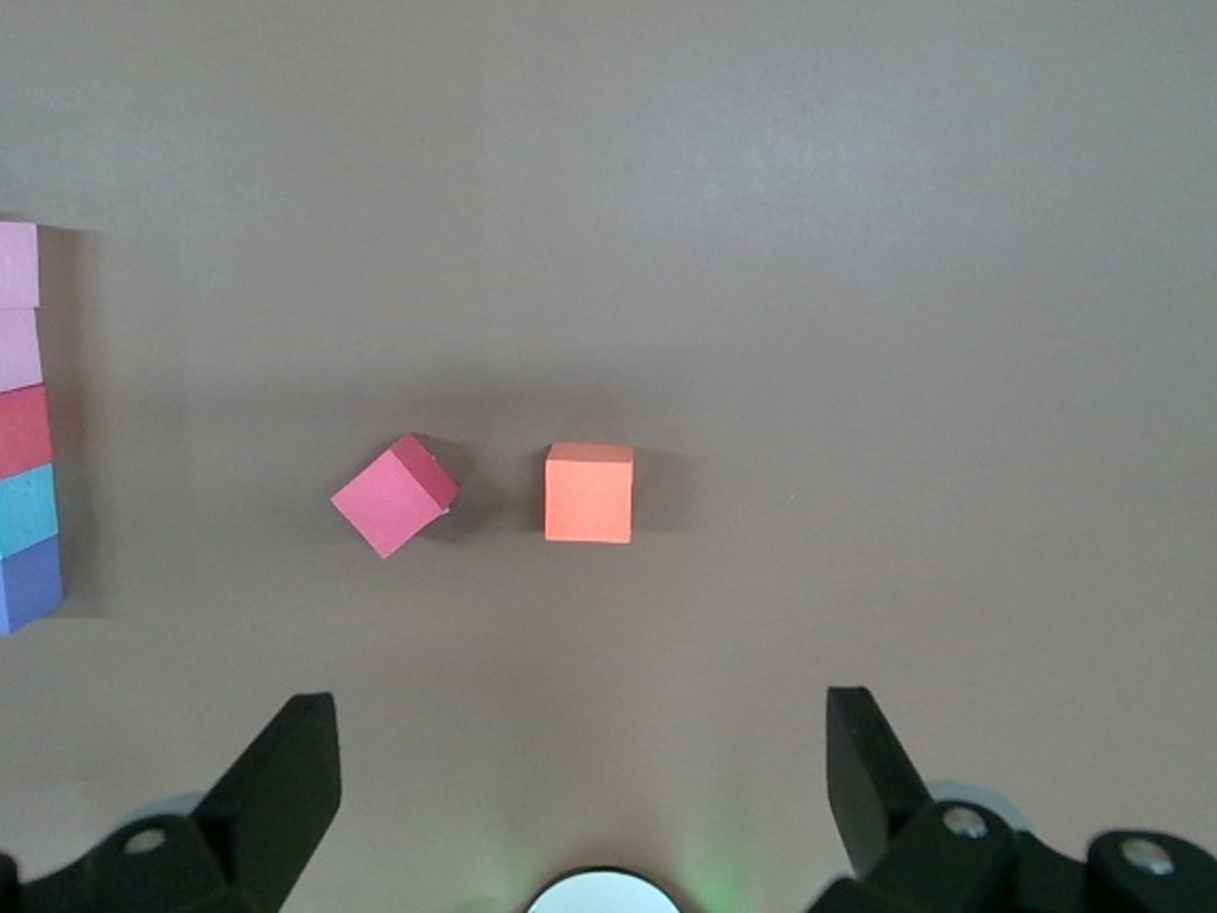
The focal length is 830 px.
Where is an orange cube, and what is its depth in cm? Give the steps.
Position in the image: (587, 473)
Edge pixels: (546, 492), (632, 492)
Apparent size = 632 - 546 = 86 px
Real size ≈ 6.1 cm
Depth = focal length * real size / apparent size = 830 * 6.1 / 86 = 58.9 cm
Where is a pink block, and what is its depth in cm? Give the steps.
Position in the image: (403, 490)
Edge pixels: (360, 529), (436, 463)
Apparent size = sqrt((436 - 360)^2 + (529 - 463)^2) = 101 px
Real size ≈ 7.2 cm
Depth = focal length * real size / apparent size = 830 * 7.2 / 101 = 59.2 cm
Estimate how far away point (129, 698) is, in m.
0.683
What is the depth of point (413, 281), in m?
0.621
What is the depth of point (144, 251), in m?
0.618
